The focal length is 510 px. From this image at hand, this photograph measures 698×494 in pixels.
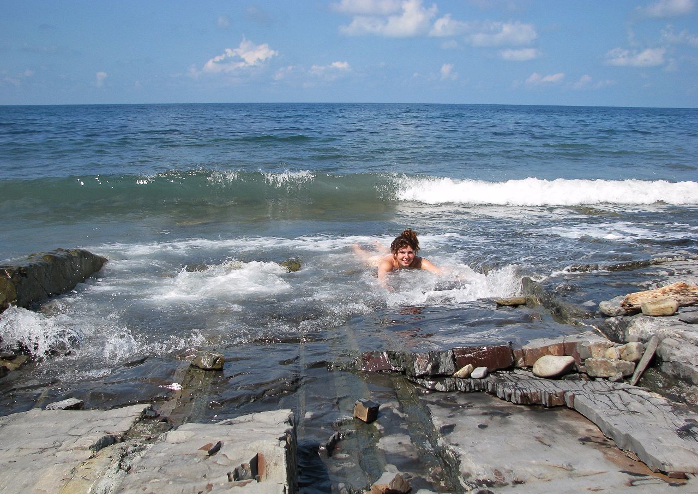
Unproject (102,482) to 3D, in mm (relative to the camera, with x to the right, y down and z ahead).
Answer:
(-1015, 969, 2092)

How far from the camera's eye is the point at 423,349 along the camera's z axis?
4004 mm

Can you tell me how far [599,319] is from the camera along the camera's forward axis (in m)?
4.60

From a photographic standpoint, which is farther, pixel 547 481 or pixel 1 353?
pixel 1 353

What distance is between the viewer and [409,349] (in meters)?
4.04

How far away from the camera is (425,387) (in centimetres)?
353

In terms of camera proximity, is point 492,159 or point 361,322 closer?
point 361,322

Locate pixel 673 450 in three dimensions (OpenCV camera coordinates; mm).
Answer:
(1631, 1023, 2559)

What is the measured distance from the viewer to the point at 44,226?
1034cm

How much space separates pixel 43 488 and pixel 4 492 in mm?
169

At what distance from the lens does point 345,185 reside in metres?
15.0

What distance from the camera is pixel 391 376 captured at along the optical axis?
3732 mm

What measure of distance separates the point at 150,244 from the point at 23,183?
294 inches

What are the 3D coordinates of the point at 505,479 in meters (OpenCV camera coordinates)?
(0.76, 1.13, 2.48)

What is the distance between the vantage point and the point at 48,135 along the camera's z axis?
23.0 m

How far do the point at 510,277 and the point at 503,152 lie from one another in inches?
625

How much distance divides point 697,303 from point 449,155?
15859mm

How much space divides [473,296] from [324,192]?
9.23 m

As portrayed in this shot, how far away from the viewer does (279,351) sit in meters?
4.30

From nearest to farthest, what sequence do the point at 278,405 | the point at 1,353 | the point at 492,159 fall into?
the point at 278,405 → the point at 1,353 → the point at 492,159

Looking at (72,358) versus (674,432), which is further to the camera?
(72,358)

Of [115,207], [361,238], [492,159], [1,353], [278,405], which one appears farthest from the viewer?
[492,159]

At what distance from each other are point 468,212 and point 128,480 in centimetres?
1066
